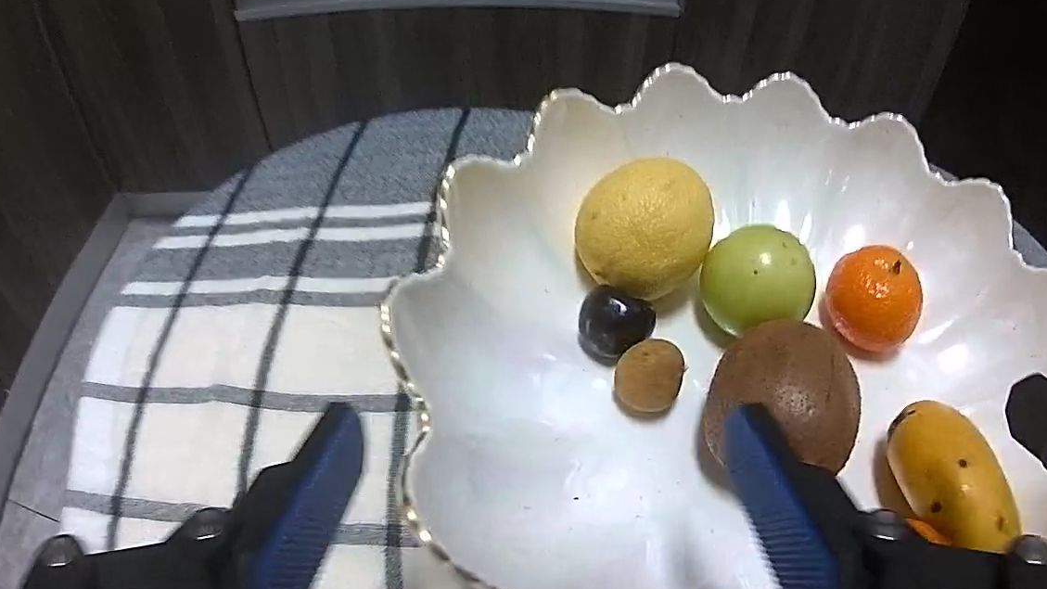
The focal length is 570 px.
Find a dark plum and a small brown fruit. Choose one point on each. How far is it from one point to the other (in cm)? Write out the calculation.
Dark plum: pixel (615, 324), depth: about 21.1 cm
Small brown fruit: pixel (647, 377), depth: about 19.9 cm
Offset in the image plane: about 2.1 cm
Depth offset = 21.1 - 19.9 = 1.2 cm
Distance = sqrt(offset in the image plane^2 + depth offset^2) = sqrt(2.1^2 + 1.2^2) = 2.4 cm
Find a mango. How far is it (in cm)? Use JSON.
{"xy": [953, 477], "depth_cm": 14.3}
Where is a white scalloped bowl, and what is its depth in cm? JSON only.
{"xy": [478, 466], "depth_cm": 16.4}
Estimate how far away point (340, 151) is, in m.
0.319
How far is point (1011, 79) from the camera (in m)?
0.498
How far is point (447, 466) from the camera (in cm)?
14.8
